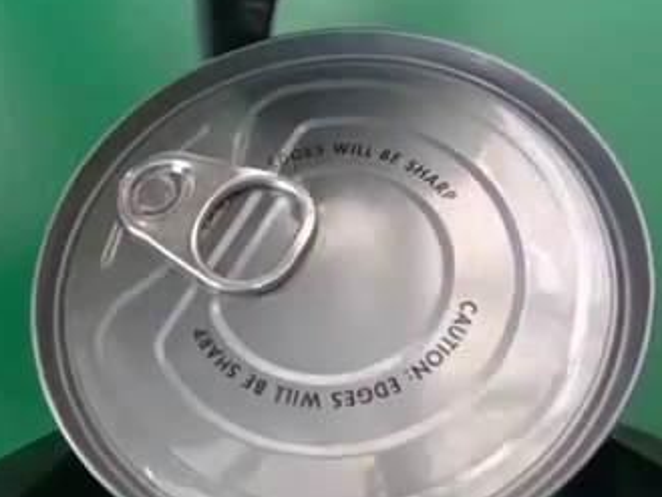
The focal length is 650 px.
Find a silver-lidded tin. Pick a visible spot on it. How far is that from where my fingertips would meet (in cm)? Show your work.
Where the fingertips would meet: pixel (343, 437), depth ~ 11.0 cm
Silver-lidded tin: pixel (343, 306), depth ~ 8.5 cm
Ahead = object depth - fingertip depth = 8.5 - 11.0 = -2.5 cm
Right of the fingertips ~ -0.2 cm
Down from the fingertips ~ -2.1 cm
Distance = sqrt(ahead**2 + right**2 + down**2) = sqrt((-2.5)**2 + (-0.2)**2 + (-2.1)**2) = 3.3 cm
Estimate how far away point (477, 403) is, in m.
0.079
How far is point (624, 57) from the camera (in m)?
0.122
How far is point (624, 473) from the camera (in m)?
0.088
